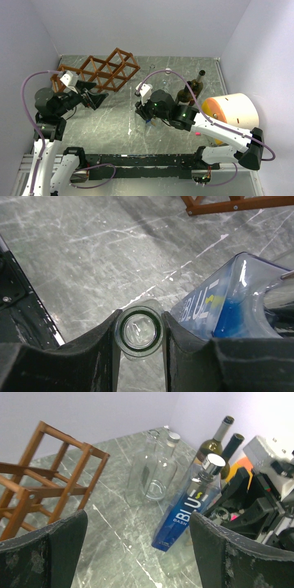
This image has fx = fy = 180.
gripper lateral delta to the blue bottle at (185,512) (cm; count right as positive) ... 9.1
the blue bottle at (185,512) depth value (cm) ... 37.7
